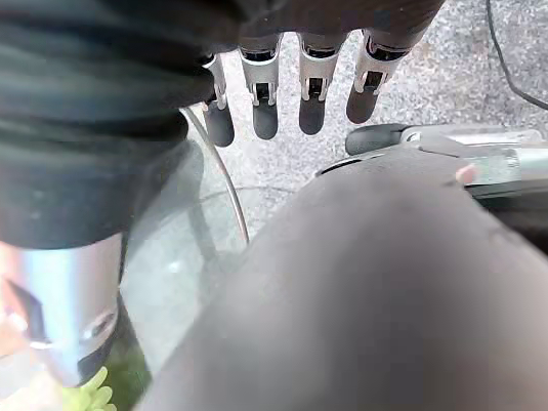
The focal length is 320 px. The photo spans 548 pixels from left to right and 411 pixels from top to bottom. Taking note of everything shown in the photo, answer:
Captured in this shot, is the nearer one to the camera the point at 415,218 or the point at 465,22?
the point at 415,218

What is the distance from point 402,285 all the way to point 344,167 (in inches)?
2.83

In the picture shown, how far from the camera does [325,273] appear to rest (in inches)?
3.02

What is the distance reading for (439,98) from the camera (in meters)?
0.578

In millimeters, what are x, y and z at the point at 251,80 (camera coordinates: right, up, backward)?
(-11, 61, -159)

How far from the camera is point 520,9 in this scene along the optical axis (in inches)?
19.94

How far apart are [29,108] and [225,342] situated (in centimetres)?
5.3

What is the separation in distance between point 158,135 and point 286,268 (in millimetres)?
43

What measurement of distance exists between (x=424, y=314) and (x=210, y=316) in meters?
0.047

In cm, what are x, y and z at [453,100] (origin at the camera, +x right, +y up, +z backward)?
(31.2, 18.2, -56.9)

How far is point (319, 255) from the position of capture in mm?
82

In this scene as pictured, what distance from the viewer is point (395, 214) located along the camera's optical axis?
90mm

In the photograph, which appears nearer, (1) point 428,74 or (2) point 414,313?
(2) point 414,313

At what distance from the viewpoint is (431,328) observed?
61 mm

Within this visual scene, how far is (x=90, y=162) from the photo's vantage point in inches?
2.06

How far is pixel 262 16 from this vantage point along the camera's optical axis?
0.070 metres

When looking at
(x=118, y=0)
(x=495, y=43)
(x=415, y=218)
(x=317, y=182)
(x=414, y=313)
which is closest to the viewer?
(x=118, y=0)

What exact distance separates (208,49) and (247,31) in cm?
2.1

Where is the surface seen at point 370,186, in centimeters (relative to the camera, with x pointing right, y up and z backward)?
(3.2, 0.6, -10.7)

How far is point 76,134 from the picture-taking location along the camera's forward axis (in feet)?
0.163

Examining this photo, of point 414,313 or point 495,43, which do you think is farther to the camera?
point 495,43

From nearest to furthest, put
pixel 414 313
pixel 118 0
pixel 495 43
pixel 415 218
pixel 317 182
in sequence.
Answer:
pixel 118 0, pixel 414 313, pixel 415 218, pixel 317 182, pixel 495 43

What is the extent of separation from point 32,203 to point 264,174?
58.0 cm
